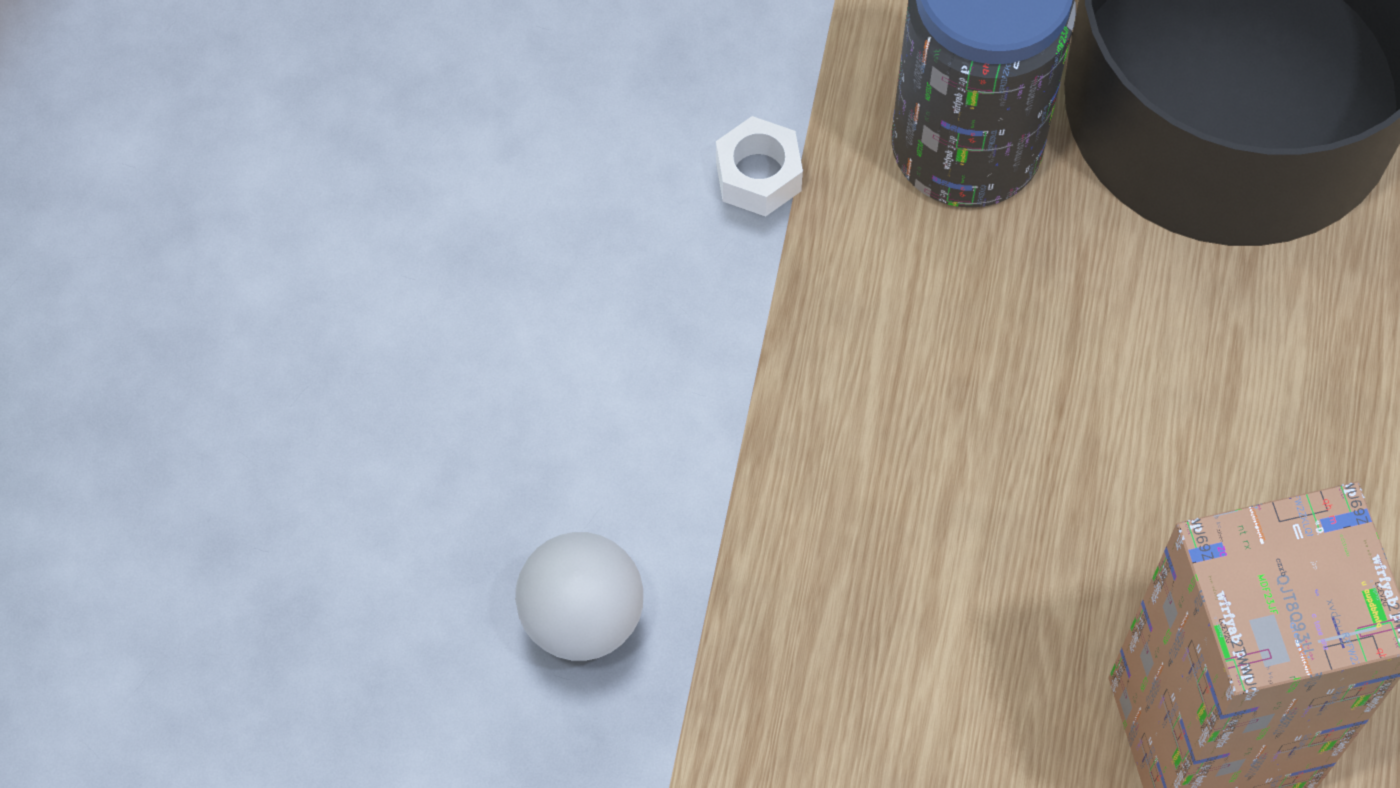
**What's the depth of the ball at <579, 596> in this frame?
(1) 7.0 feet (2) 3.8 feet**
2

**From the camera, how far is the nut at <763, 143>?
(1) 4.3 feet (2) 2.4 feet**
1

**Distance of the surface at <1142, 613> from the lens?
(1) 2.0 feet (2) 3.7 feet**
2

**Could you estimate how far the surface at <1380, 720> is from the camera?
(1) 6.4 feet (2) 3.9 feet**
2

**How far from the nut at <763, 143> is the surface at <195, 56>?
(1) 1.8 feet (2) 0.9 feet**
2

**Find the distance between the surface at <1153, 206> and the camera.
(1) 6.2 feet (2) 4.2 feet**
2

**At what distance from the camera does the surface at <1043, 95> appear?
(1) 6.8 feet (2) 4.0 feet**
2

**Between the surface at <1373, 554> and the surface at <195, 56>, which is nearer the lens?
(1) the surface at <195, 56> (2) the surface at <1373, 554>**
2

